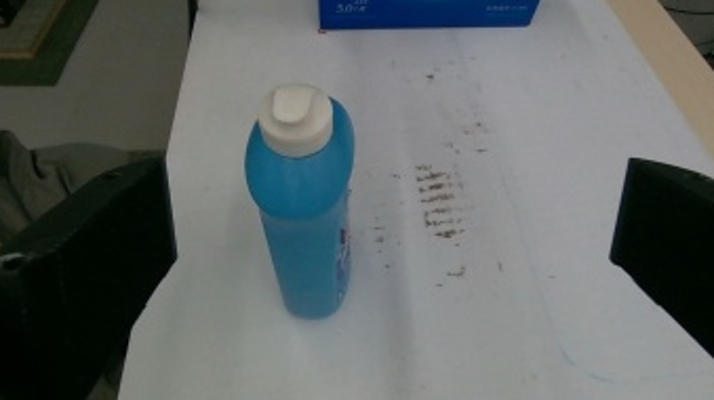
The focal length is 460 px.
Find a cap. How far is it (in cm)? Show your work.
Location: (295, 118)
Edge pixels: (260, 121), (331, 121)
Span in pixels = 331 - 260 = 71 px
Physical span ≈ 3.0 cm
Depth = focal length · physical span / span in pixels = 460 · 3.0 / 71 = 19.4 cm
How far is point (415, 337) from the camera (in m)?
0.322
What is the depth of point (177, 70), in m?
1.396
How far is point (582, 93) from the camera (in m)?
0.469
